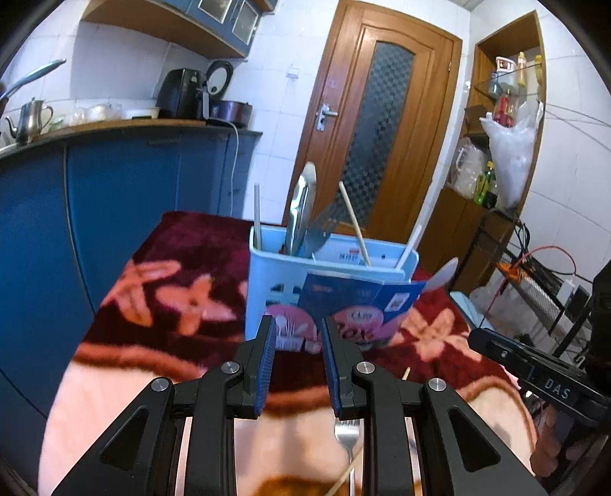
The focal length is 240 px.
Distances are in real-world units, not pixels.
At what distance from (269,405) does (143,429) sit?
0.15 metres

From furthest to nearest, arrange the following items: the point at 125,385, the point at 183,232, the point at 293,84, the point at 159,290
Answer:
the point at 293,84 → the point at 183,232 → the point at 159,290 → the point at 125,385

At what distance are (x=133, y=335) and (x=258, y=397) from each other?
20.3 cm

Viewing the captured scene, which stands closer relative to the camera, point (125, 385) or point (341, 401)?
point (341, 401)

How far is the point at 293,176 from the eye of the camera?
1.43 metres

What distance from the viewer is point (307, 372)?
0.21m

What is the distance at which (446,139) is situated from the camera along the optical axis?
1133 mm

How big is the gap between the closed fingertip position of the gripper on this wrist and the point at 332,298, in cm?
6.7

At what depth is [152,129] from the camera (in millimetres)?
520

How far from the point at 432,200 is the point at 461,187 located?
325mm

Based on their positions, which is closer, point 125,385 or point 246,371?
point 246,371

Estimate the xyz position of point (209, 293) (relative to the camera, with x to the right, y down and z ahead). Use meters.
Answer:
(-0.114, 0.041, 0.279)

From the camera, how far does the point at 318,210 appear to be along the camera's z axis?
150.1 cm

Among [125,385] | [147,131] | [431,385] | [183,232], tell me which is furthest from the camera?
[147,131]

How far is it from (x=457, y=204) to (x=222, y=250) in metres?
1.13

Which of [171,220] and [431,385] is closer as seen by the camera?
[431,385]

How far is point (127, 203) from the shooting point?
1.776 ft

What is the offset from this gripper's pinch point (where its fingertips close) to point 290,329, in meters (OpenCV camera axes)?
(-0.009, 0.029, 0.085)

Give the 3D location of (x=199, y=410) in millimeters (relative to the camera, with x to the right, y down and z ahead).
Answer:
(-29, 43, 54)

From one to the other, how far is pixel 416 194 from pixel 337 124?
66.0 centimetres

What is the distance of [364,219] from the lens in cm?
149.0

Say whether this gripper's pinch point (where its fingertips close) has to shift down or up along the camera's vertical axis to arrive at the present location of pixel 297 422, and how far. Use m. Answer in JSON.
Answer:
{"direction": "down", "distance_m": 0.101}

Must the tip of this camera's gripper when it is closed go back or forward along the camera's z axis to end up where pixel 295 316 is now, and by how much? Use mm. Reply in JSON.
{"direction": "forward", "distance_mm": 75}

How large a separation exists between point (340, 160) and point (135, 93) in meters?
1.25

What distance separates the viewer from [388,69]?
1.00 m

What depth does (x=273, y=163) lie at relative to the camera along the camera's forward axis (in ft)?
4.68

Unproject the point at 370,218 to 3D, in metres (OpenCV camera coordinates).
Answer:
(0.457, -0.278, 1.476)
